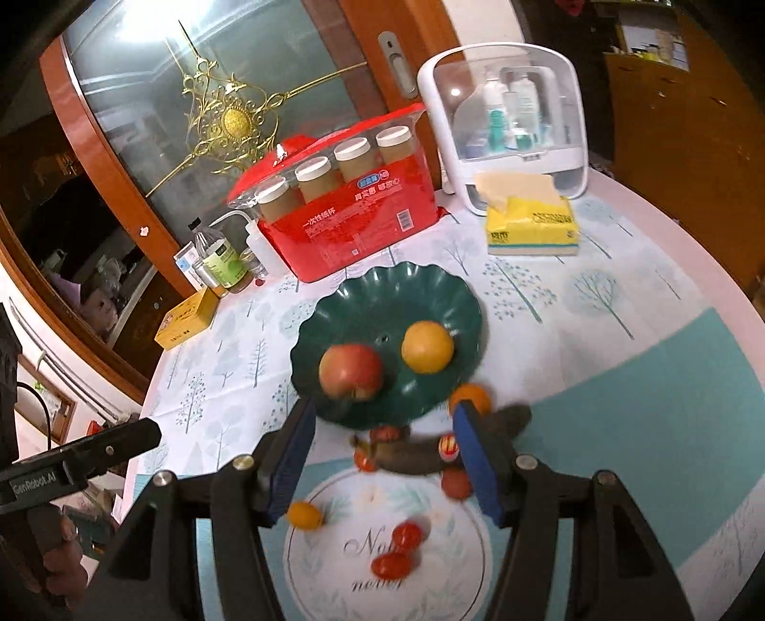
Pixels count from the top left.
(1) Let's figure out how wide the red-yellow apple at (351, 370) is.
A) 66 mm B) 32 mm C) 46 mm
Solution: A
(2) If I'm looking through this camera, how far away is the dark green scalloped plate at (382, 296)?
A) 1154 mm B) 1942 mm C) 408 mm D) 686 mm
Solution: C
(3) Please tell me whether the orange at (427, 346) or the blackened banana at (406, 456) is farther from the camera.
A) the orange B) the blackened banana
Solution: A
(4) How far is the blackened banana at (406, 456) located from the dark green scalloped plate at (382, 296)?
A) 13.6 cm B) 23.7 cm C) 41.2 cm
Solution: B
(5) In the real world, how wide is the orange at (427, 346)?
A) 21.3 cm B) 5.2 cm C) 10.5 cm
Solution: B
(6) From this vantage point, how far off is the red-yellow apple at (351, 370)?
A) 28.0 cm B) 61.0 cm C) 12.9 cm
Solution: A
